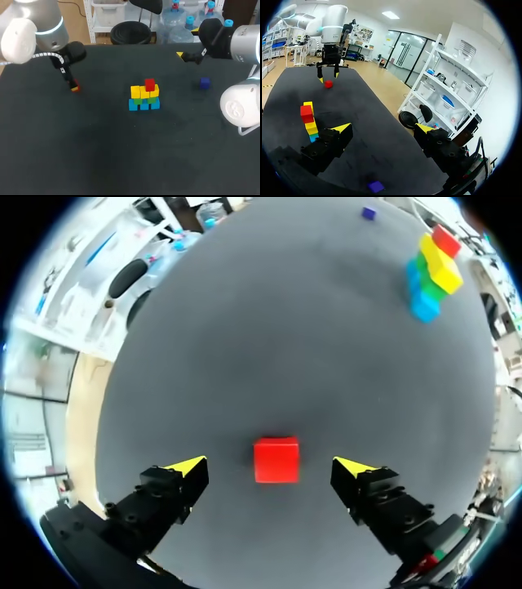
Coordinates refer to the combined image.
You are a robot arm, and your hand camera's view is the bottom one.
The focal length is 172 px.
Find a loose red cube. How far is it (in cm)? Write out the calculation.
Position in the image: (277, 459)
Endpoints: (253, 459), (298, 459)
Span in the image = 298 − 253 = 45 px
Physical span ≈ 3.1 cm
Depth = focal length × physical span ÷ span in the image = 172 × 3.1 ÷ 45 = 11.8 cm
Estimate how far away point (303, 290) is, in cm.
15.7
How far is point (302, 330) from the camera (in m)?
0.153
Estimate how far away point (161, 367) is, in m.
0.168
